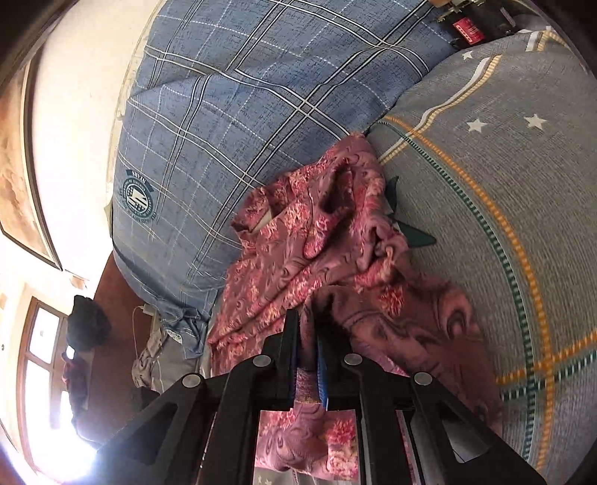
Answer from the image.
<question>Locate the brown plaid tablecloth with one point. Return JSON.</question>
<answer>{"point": null}</answer>
<question>What depth does the camera see the blue checked pillow at column 243, row 111 at (cm)? Return JSON.</question>
<answer>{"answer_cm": 26.5}</answer>
